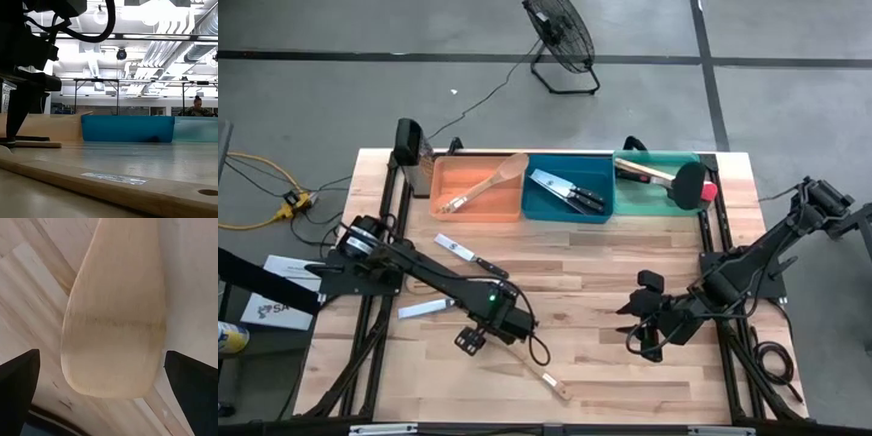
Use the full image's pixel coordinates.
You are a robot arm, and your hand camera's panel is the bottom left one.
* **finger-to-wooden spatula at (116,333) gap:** 0.7 in
